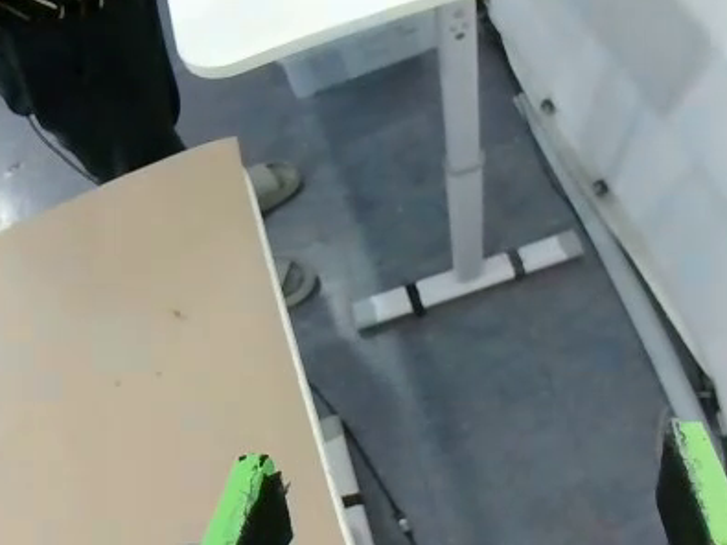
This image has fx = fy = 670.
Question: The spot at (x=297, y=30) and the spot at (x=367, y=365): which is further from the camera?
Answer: the spot at (x=367, y=365)

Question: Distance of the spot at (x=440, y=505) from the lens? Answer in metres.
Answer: 1.155 meters

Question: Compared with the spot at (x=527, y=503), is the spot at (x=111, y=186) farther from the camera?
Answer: no

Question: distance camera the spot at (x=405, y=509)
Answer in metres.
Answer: 1.162 meters

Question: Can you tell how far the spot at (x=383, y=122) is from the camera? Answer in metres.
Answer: 1.701 meters

